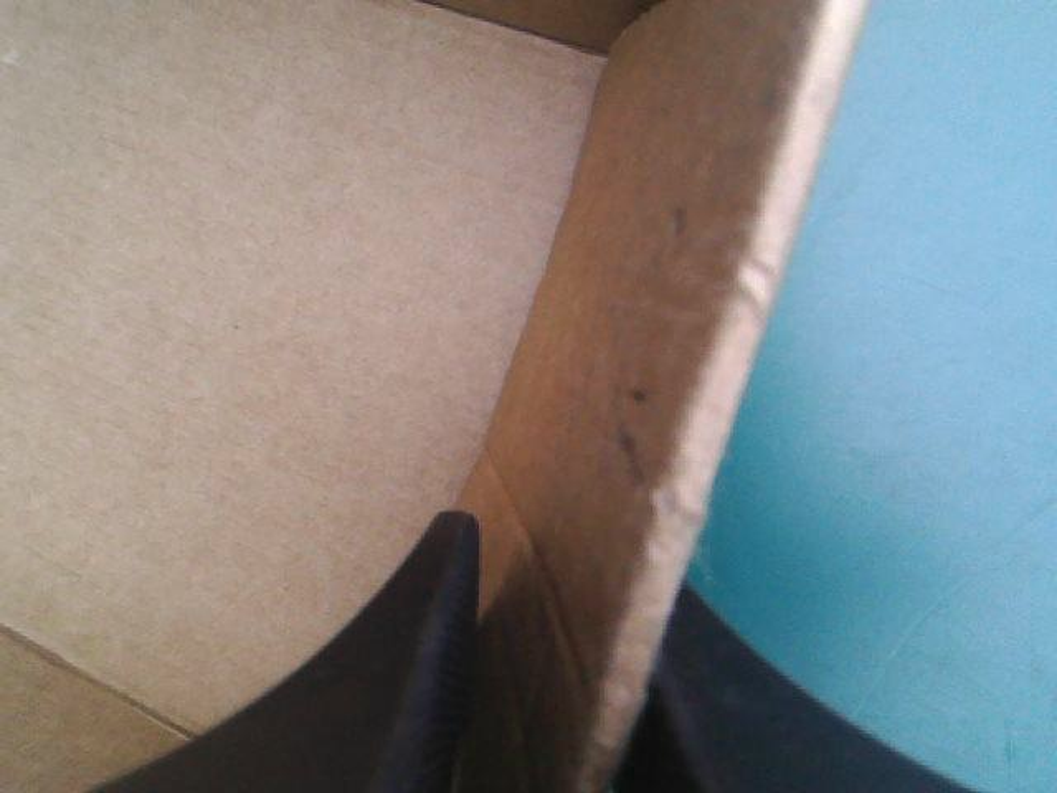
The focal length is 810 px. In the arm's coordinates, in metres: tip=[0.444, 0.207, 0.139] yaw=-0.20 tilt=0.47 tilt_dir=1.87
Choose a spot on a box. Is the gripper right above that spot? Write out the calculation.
Box: at (294, 293)
Where the gripper would land: (535, 572)
Offset right in the image ≈ -0.062 m
Offset up in the image ≈ 0.048 m
Image right, in the arm's axes = (cos(yaw), sin(yaw)) = (cos(-0.20), sin(-0.20)) = (0.980, -0.199)
Image up, in the arm's axes = (-sin(yaw), cos(yaw)) = (0.199, 0.980)
Move = offset right × image right + offset up × image up = -0.062 × (0.980, -0.199) + 0.048 × (0.199, 0.980) = (-0.051, 0.059) m
Target = tip + move = (0.444, 0.207) + (-0.051, 0.059) = (0.393, 0.266) m
Length of the move = √((-0.051)² + 0.059²) = 0.078 m
Lined up (within 0.02 m)? 0.078 ≥ 0.02, so no
